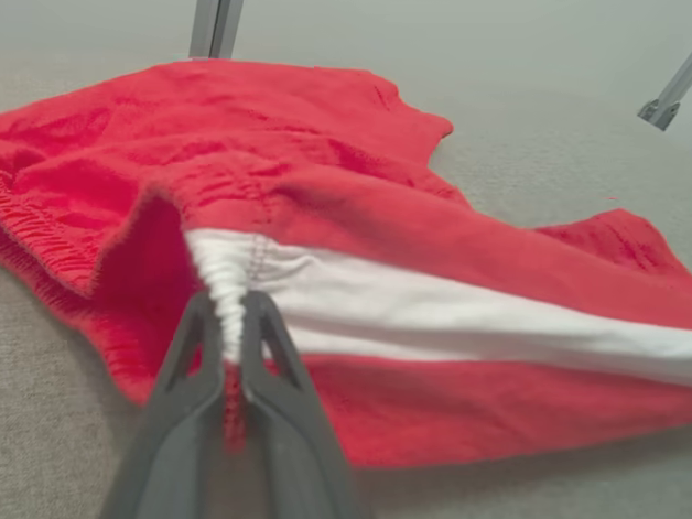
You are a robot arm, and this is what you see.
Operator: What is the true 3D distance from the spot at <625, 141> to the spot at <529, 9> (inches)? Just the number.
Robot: 19.0
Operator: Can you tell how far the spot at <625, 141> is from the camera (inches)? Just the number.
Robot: 22.0
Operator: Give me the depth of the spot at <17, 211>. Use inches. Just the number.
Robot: 7.4
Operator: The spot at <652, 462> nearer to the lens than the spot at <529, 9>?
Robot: yes
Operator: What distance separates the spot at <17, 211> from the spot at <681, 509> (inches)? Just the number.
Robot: 11.3
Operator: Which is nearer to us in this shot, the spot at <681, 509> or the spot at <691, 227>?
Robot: spot at <681, 509>
